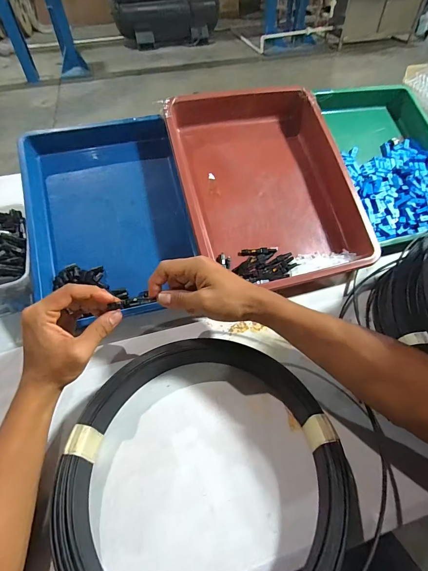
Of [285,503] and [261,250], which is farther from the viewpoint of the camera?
[261,250]

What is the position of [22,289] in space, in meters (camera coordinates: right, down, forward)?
(-0.258, 0.006, 0.410)

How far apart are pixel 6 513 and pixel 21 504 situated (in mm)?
12

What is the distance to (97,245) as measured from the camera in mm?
468

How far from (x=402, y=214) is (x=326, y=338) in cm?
35.6

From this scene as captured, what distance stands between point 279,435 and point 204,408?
0.288 ft

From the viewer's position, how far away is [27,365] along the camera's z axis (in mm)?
302

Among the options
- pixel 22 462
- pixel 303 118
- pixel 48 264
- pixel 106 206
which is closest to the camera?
pixel 22 462

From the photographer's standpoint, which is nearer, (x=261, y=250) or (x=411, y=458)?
(x=411, y=458)

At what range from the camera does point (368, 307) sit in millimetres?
439

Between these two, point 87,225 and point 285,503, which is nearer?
point 285,503

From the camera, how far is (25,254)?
0.417 metres

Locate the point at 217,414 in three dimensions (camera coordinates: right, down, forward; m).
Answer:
(0.004, 0.149, 0.353)

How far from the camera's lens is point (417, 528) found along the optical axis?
841mm

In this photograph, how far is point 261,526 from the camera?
0.941ft

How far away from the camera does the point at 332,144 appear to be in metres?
0.505

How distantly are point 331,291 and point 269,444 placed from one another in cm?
24.2

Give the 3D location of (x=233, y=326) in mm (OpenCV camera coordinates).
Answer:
(28, 58, 427)

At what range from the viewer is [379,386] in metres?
0.273

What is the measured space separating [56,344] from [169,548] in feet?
0.705

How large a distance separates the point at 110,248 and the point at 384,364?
0.389m

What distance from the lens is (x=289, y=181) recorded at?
527 millimetres

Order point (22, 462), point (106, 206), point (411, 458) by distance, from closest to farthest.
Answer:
point (22, 462) → point (411, 458) → point (106, 206)
